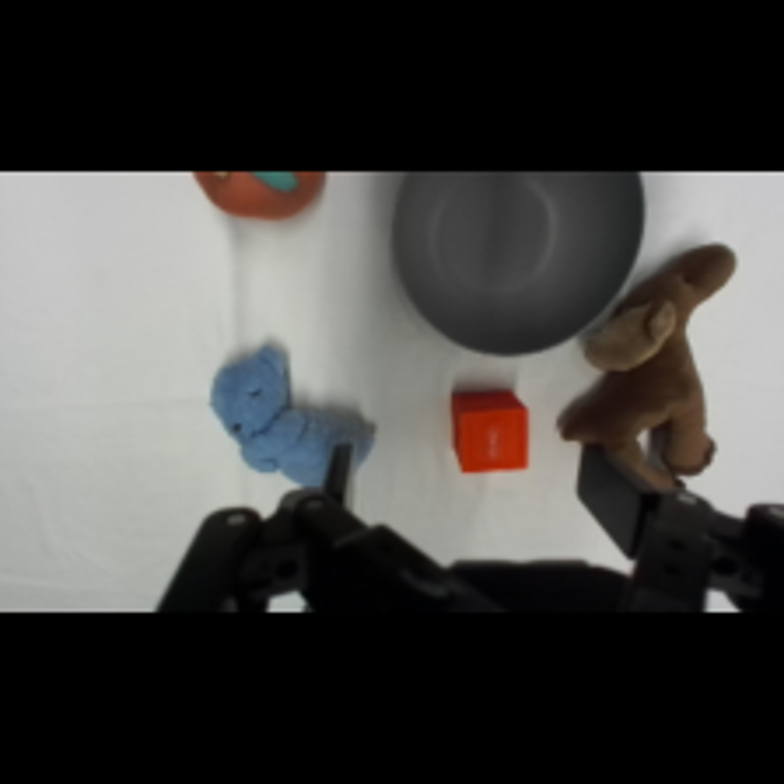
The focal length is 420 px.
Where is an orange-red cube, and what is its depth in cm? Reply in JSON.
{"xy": [488, 428], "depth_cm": 35.9}
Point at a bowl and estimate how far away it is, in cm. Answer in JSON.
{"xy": [516, 250], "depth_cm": 35.9}
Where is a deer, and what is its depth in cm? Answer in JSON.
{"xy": [652, 376], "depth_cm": 34.2}
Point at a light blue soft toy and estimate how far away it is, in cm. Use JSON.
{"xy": [278, 414], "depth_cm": 37.1}
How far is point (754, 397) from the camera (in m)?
0.396
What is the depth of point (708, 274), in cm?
31.8
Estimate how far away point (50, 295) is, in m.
0.378
